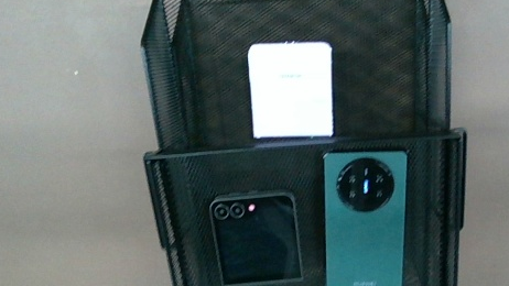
Input: what is distance of the small black phone to the camera
Output: 36.8 cm
Input: Tell me the width of the small black phone in the real world.
Output: 7.2 cm
